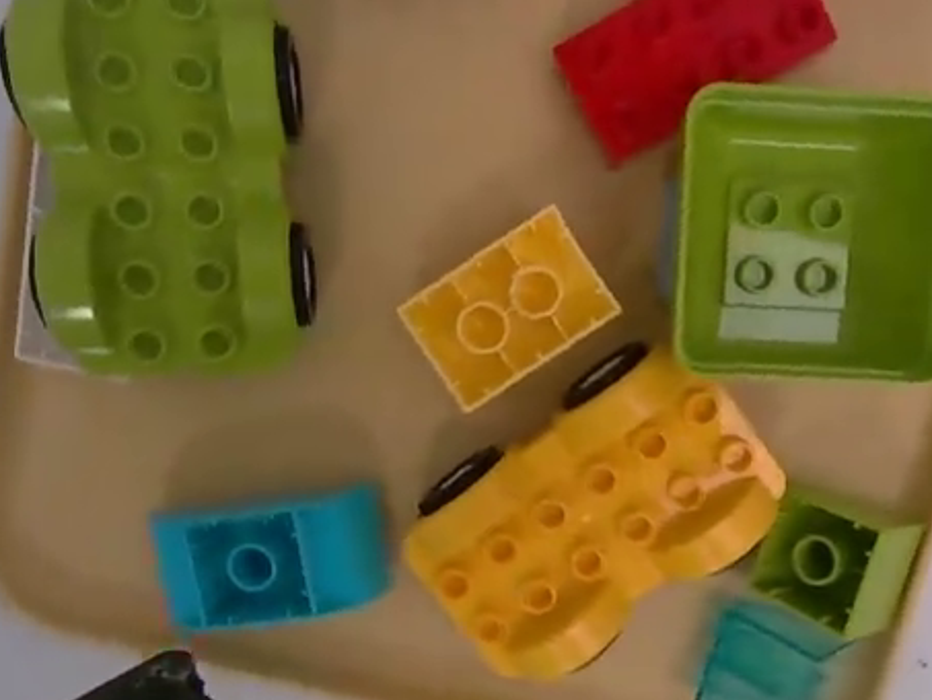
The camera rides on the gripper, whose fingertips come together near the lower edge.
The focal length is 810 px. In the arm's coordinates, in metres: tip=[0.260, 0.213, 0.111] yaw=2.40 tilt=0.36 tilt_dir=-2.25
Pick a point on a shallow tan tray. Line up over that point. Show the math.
Shallow tan tray: at (428, 134)
Going straight down, the gripper lands at: (602, 492)
Error right in the image ≈ -0.047 m
Error up in the image ≈ 0.098 m
Image right, in the arm's axes = (cos(yaw), sin(yaw)) = (cos(2.40), sin(2.40)) = (-0.737, 0.675)
Image up, in the arm's axes = (-sin(yaw), cos(yaw)) = (-0.675, -0.737)
Move = error right · image right + error up · image up = -0.047 · (-0.737, 0.675) + 0.098 · (-0.675, -0.737) = (-0.032, -0.104) m
Goal = tip + move = (0.260, 0.213) + (-0.032, -0.104) = (0.228, 0.109) m
Length of the move = √((-0.032)² + (-0.104)²) = 0.109 m
Already lined up (within 0.02 m)? 0.109 ≥ 0.02, so no
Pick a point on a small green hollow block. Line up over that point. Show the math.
Small green hollow block: at (832, 561)
Going straight down, the gripper lands at: (602, 492)
Error right in the image ≈ 0.064 m
Error up in the image ≈ -0.023 m
Image right, in the arm's axes = (cos(yaw), sin(yaw)) = (cos(2.40), sin(2.40)) = (-0.737, 0.675)
Image up, in the arm's axes = (-sin(yaw), cos(yaw)) = (-0.675, -0.737)
Move = error right · image right + error up · image up = 0.064 · (-0.737, 0.675) + (-0.023) · (-0.675, -0.737) = (-0.032, 0.060) m
Goal = tip + move = (0.260, 0.213) + (-0.032, 0.060) = (0.228, 0.273) m
Length of the move = √((-0.032)² + 0.060²) = 0.068 m
Already lined up (within 0.02 m)? 0.068 ≥ 0.02, so no
